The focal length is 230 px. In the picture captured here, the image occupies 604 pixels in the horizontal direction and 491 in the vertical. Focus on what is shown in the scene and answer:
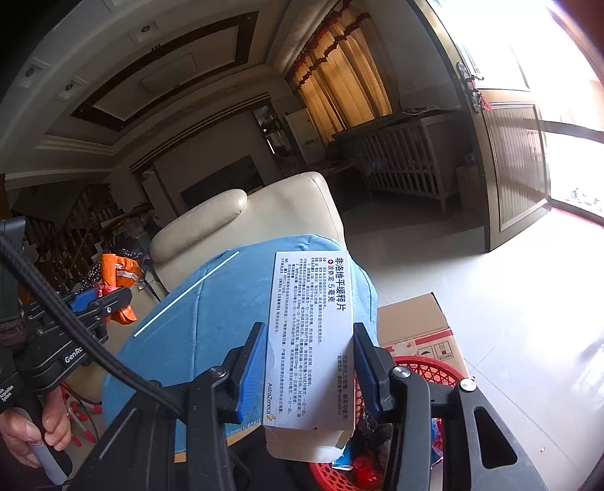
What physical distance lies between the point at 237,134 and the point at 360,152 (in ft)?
10.048

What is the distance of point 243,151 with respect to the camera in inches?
168.14

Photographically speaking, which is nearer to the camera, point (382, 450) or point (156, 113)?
point (382, 450)

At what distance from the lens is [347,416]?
90mm

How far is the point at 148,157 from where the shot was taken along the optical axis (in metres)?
3.542

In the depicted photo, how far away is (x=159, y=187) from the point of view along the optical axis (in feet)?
12.899

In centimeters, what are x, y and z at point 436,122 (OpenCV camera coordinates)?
(99.7, -108.9, 131.4)

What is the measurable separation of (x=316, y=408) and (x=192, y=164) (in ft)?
16.587

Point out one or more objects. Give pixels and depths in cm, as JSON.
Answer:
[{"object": "basket", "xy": [426, 370], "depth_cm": 29.3}, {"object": "white medicine box", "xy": [310, 340], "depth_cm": 11.1}, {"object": "cardboard box", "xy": [419, 324], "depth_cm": 50.0}]

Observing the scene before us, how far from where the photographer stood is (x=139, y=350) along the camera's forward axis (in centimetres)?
57.3

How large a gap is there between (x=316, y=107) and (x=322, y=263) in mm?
4587

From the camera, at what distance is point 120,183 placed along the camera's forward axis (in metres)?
3.535

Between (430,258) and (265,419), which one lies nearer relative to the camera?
(265,419)

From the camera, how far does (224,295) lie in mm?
658

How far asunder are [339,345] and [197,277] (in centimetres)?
93.6

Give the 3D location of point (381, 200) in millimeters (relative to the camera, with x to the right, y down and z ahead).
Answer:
(885, -769, 2554)

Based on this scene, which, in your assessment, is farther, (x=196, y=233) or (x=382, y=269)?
(x=382, y=269)

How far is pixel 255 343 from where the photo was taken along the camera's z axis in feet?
0.317
